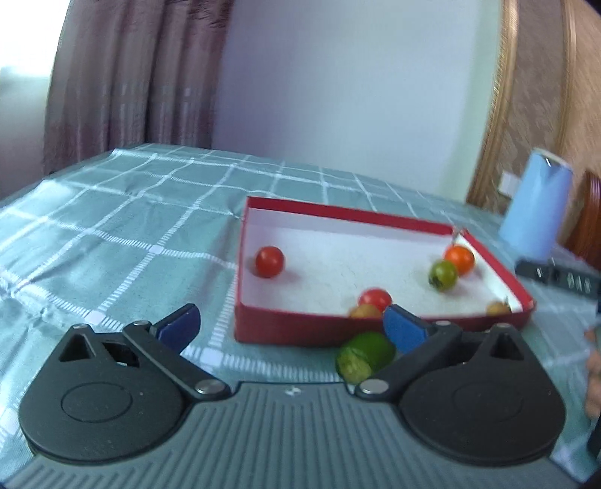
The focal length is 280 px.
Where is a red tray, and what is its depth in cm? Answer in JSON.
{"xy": [339, 252], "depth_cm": 30.5}
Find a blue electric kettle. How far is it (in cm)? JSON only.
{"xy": [530, 225], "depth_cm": 44.2}
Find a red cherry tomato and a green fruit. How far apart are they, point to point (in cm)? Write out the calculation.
Red cherry tomato: pixel (270, 257), depth ≈ 23.7 cm
Green fruit: pixel (443, 274), depth ≈ 26.2 cm
Offset across the image ≈ 17.8 cm
Depth offset = 26.2 − 23.7 = 2.5 cm
Straight-line distance = √(offset across the image² + depth offset²) = √(17.8² + 2.5²) = 18.0 cm
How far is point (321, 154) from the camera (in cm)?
119.6
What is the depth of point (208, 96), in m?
1.186
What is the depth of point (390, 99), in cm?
101.2
